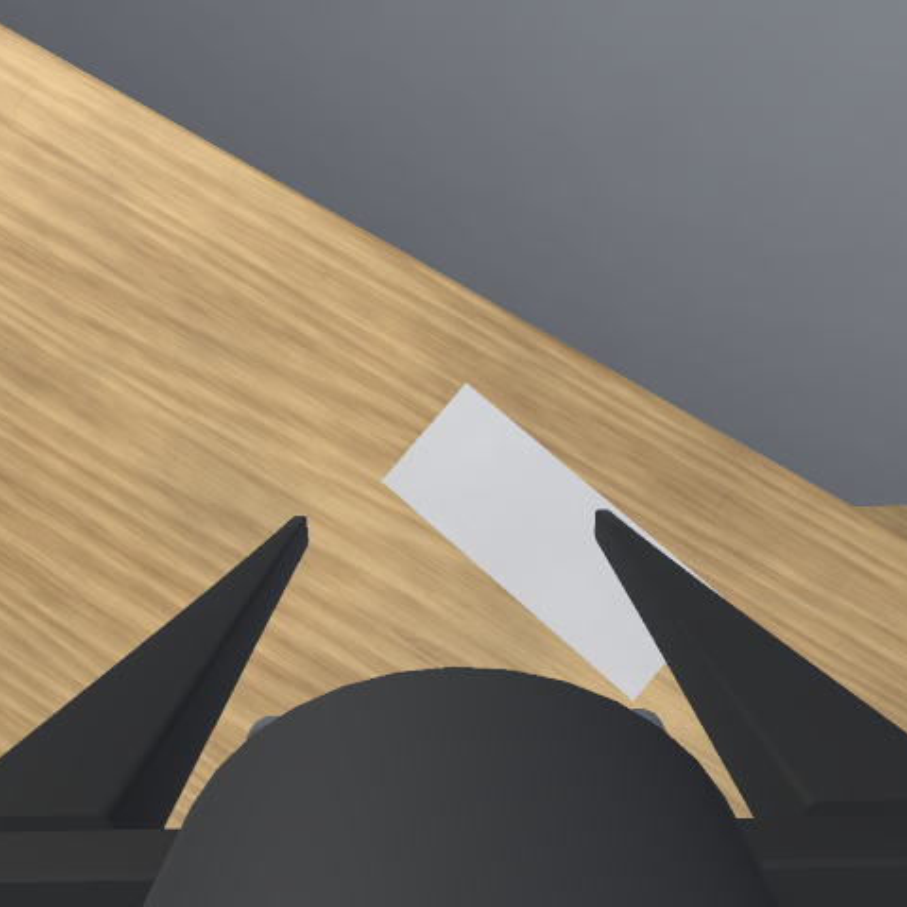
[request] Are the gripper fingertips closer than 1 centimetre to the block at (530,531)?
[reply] No
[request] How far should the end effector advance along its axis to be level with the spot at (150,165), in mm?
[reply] 93 millimetres
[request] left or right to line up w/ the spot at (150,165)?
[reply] Left
